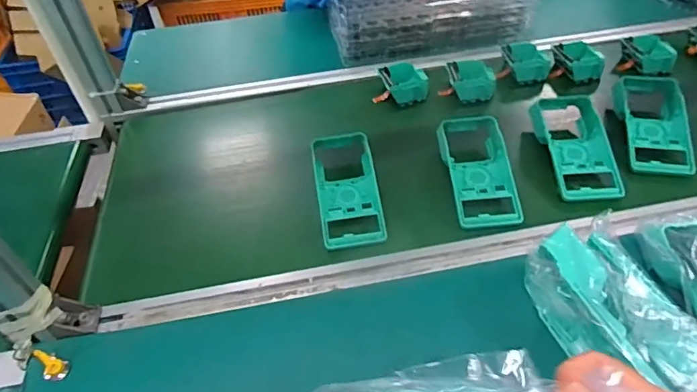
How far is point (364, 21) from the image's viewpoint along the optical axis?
2.901ft

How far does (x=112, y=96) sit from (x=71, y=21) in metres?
0.134

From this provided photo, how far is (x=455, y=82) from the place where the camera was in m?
0.800

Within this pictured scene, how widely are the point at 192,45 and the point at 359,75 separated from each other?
547 millimetres

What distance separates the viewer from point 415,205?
65.6cm

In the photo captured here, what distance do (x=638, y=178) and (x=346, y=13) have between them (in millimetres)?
566

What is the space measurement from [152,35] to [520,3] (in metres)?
0.791

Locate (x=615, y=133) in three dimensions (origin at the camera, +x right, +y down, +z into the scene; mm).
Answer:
(398, -93, 711)

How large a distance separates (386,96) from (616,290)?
1.644 feet

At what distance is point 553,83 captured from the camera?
0.848m

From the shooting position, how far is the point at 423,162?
716 millimetres

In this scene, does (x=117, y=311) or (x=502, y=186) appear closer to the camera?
(x=117, y=311)

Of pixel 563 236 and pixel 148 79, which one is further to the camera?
pixel 148 79

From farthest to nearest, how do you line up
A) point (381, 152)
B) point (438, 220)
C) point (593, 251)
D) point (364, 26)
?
point (364, 26), point (381, 152), point (438, 220), point (593, 251)

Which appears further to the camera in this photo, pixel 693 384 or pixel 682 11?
pixel 682 11

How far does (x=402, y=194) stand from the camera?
67.2 cm

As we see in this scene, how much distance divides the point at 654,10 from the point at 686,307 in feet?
2.849

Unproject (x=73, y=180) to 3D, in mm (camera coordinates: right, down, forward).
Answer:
(-446, -26, 774)

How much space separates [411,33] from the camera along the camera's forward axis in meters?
0.896

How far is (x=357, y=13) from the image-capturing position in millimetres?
894

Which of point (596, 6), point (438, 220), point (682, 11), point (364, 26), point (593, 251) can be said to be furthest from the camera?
point (596, 6)

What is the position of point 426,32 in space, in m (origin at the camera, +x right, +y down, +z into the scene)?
(0.148, -0.310, 0.905)

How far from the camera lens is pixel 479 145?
705 millimetres
